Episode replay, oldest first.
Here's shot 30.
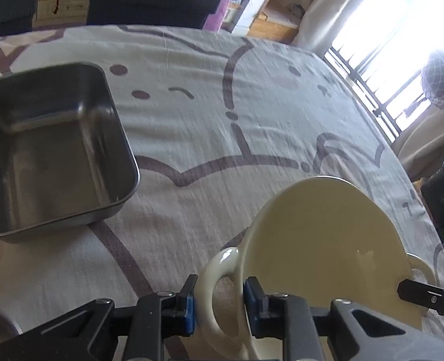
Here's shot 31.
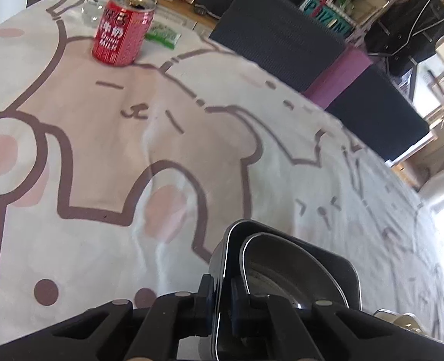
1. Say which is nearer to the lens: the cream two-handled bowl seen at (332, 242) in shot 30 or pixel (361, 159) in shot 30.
The cream two-handled bowl seen at (332, 242) in shot 30 is closer.
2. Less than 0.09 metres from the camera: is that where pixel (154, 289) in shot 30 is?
No
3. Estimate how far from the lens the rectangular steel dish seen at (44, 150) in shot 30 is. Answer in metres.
About 0.194 metres.
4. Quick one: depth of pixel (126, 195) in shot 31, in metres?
Somewhere near 0.255 metres.
